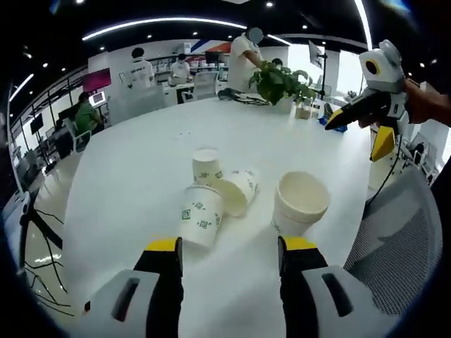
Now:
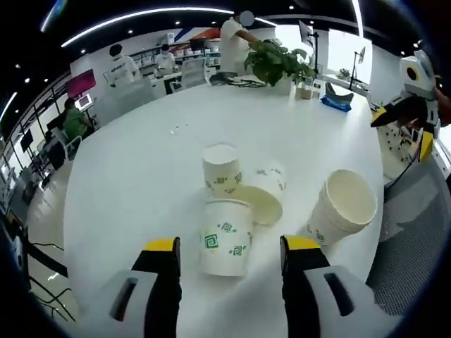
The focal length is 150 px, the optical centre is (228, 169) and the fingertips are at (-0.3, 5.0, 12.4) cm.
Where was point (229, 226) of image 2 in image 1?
[200, 205]
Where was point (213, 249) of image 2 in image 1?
[186, 220]
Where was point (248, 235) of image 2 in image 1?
[215, 216]
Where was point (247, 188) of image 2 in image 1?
[221, 181]
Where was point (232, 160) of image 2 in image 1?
[213, 160]
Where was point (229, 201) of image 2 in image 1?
[204, 188]
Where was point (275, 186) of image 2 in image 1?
[245, 184]
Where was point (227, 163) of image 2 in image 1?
[209, 161]
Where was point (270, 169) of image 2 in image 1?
[244, 170]
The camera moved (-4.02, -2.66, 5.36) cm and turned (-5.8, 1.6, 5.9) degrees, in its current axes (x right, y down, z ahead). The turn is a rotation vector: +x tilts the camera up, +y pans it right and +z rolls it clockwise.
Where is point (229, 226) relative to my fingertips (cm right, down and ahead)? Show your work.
In image 1: (200, 205)
Lens distortion: small
Corrected for the turn = (200, 205) rotated by (5.8, -1.6, -5.9) degrees = (199, 192)
Disparity in y = 192 - 226 = -34 px
Pixels from centre = 192 - 169 = 23 px
Depth = (focal length · move down - pixels from centre · move ahead) / disparity = (150 · (-2.66) - 23 · 5.36) / (-34) = (-399 - 123.28) / (-34) = -522.28 / (-34) = 15.4 cm
Right of the camera ≈ 0.0 cm
Down from the camera ≈ 6.2 cm
Offset = (right, down, depth) - fingertips = (0.0, 6.2, 15.4) - (-0.3, 5.0, 12.4) = (0.3, 1.2, 3.0) cm
Would closing now pinch that exact spot? no
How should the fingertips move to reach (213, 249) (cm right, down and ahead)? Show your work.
In image 1: (186, 220)
Lens distortion: too large to triangulate
Depth by eye ≈ 13.6 cm
Right of the camera ≈ -1.5 cm
Down from the camera ≈ 8.2 cm
Offset = (right, down, depth) - fingertips = (-1.5, 8.2, 13.6) - (-0.3, 5.0, 12.4) = (-1.2, 3.2, 1.2) cm
Would closing now pinch that exact spot? no
